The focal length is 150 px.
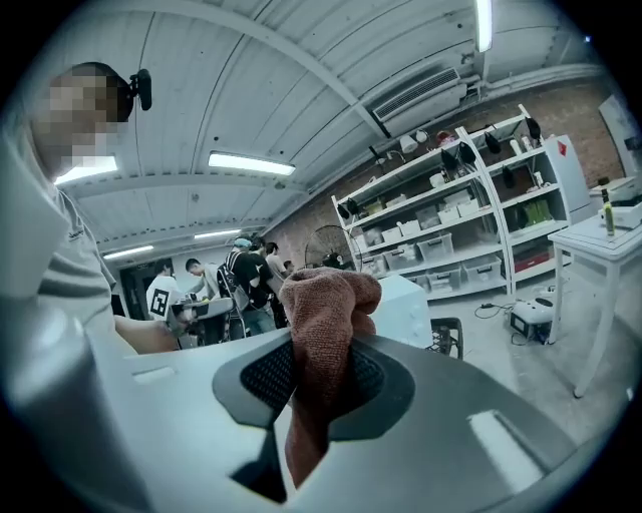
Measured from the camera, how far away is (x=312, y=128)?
1739 millimetres

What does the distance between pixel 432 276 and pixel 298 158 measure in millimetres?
2604

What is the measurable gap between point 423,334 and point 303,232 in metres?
3.513

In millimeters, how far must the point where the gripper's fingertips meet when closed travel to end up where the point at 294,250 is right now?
4065

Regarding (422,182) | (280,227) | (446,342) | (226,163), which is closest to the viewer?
(446,342)

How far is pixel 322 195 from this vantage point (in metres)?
3.176

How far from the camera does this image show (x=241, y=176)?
7.242ft

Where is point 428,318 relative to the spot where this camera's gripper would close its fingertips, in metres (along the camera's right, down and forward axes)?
(0.380, 0.166, 0.325)

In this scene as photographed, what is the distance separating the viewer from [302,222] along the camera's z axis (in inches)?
146.81

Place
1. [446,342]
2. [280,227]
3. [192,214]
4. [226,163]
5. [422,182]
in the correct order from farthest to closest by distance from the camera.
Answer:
[280,227] → [192,214] → [422,182] → [226,163] → [446,342]

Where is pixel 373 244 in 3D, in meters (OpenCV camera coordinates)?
(0.763, -0.137, 2.084)

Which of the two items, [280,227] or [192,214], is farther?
[280,227]

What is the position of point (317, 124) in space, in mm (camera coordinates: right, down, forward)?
(-37, -1774, 1685)

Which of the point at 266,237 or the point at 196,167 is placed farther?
the point at 266,237

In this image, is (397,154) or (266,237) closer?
(397,154)

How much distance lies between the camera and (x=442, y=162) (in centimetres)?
155.4

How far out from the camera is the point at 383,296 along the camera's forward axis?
515 millimetres

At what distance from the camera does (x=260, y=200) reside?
3.355 metres

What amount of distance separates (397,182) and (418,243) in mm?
1064

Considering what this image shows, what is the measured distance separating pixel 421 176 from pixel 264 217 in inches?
166.45

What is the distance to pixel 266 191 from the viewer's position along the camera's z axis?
304.4cm

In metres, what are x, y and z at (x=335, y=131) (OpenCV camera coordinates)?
(0.231, -1.859, 1.906)

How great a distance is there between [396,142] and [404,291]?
261.5cm

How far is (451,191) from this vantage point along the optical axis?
1566 mm

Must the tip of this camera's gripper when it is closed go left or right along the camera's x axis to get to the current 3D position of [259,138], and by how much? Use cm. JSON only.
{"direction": "left", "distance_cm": 78.7}

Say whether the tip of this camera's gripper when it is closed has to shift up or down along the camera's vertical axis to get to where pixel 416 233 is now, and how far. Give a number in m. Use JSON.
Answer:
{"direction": "up", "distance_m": 0.303}

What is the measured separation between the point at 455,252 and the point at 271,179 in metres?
3.220
